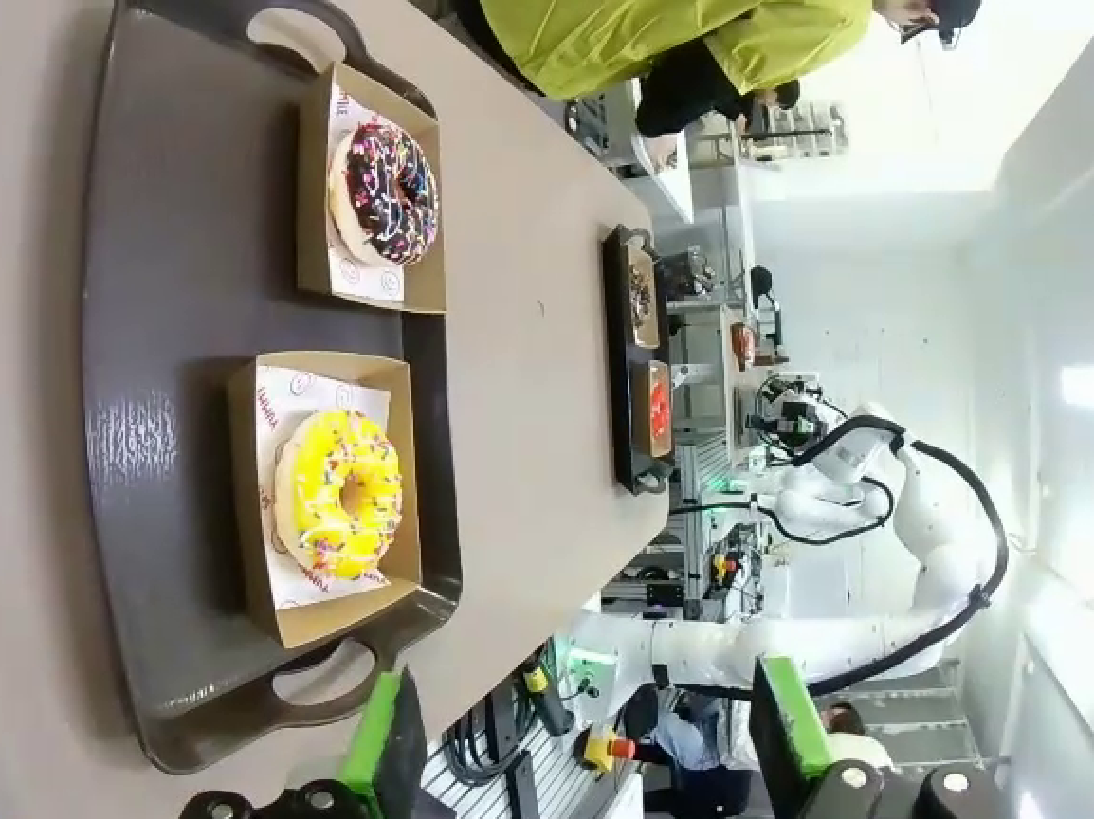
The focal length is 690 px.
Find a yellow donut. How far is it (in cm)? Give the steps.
Location: (340, 469)
Edge pixels: (338, 410), (338, 577)
Size in the image = 577 − 410 = 167 px
Physical size ≈ 9.0 cm
Distance = focal length × physical size ÷ size in the image = 690 × 9.0 ÷ 167 = 37.2 cm
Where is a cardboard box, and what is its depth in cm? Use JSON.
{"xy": [306, 624], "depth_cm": 35.8}
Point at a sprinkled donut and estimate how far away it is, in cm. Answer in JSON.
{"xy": [382, 179], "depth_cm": 37.2}
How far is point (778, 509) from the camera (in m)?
2.690
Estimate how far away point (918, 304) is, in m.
4.094
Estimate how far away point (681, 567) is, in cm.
264.3
